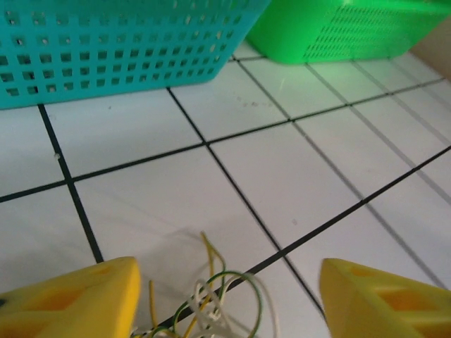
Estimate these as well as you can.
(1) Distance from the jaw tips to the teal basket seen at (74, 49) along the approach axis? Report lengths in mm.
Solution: About 109 mm, forward only.
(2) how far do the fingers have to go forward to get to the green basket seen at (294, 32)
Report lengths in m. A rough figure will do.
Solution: It's 0.26 m.
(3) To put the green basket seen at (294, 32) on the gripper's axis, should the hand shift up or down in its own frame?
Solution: It's up.
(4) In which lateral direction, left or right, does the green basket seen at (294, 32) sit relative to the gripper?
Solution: Right, I think.
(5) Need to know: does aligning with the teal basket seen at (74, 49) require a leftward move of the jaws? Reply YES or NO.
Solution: YES.
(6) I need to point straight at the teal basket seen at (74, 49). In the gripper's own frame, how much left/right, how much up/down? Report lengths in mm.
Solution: Move 91 mm to the left and 64 mm up.
